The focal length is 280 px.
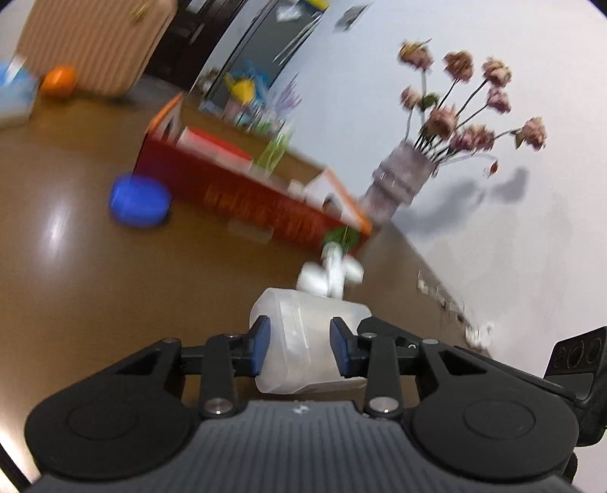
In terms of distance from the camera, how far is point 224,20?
10.267 ft

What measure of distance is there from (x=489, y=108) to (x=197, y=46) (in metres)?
4.391

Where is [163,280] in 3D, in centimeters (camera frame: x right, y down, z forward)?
(-11.5, 2.2, 21.3)

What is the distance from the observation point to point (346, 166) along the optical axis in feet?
4.225

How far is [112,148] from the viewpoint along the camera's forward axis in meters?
0.298

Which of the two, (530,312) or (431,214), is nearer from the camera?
(530,312)

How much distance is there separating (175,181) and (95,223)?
0.102 m

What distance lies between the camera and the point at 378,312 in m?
0.390

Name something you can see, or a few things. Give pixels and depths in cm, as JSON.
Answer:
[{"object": "brown table", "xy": [76, 288], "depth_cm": 15.3}, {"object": "translucent white plastic tub", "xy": [304, 334], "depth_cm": 14.0}]

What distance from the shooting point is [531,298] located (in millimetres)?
522

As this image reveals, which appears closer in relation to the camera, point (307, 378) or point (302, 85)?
point (307, 378)

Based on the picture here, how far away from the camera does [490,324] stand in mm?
561

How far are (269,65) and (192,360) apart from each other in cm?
314.6

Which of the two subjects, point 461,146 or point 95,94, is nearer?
point 95,94

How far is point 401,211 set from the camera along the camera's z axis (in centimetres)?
94.3

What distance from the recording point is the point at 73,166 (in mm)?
228

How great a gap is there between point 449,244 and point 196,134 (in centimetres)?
72.2

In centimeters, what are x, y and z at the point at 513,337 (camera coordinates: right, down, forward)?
(52.4, 20.7, 53.7)
